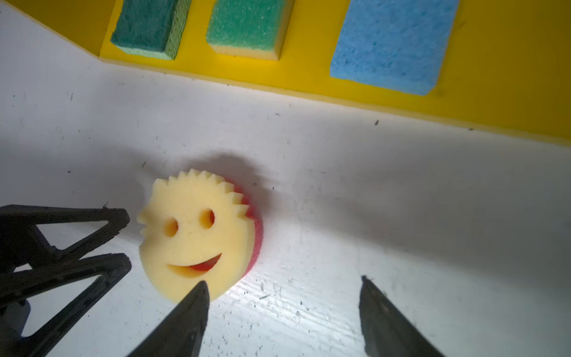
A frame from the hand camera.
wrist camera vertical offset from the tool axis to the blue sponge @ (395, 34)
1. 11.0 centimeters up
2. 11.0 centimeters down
1. 11.0 centimeters up
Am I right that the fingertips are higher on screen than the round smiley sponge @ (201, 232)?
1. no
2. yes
1. no
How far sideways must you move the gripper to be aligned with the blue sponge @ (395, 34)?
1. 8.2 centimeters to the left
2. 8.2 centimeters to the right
2. 8.2 centimeters to the right
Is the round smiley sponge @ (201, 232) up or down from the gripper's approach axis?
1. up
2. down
2. down
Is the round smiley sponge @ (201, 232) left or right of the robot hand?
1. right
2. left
2. left
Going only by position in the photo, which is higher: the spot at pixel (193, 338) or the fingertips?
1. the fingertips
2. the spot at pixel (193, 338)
1. the fingertips
